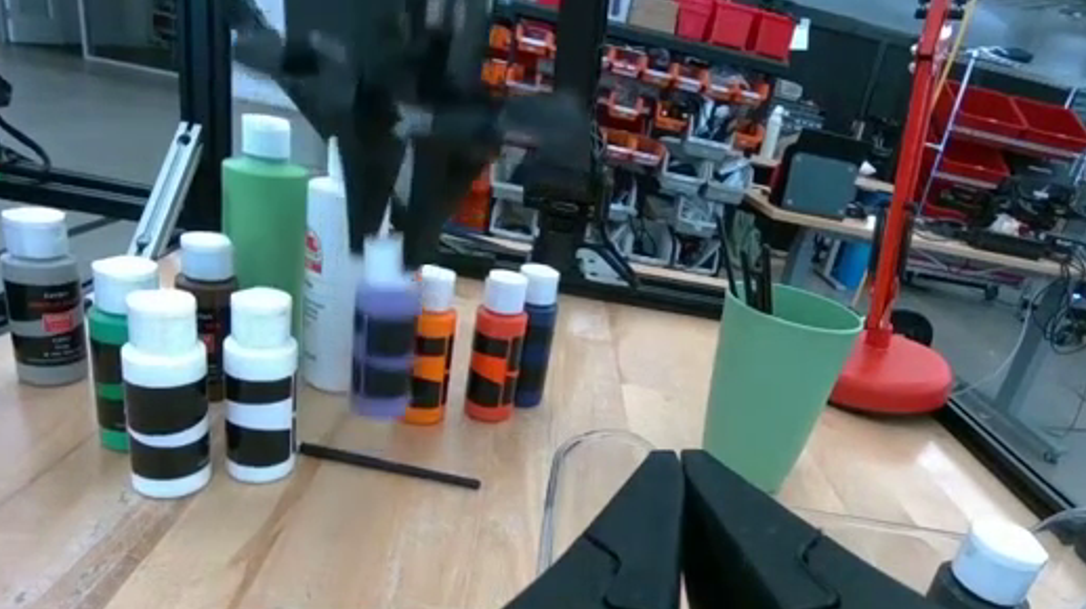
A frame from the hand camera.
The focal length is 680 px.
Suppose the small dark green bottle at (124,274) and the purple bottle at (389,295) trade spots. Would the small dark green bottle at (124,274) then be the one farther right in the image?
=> Yes
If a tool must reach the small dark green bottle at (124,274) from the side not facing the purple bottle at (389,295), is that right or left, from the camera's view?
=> Left
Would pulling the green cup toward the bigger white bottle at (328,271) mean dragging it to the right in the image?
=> No
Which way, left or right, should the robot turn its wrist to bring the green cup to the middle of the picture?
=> Right
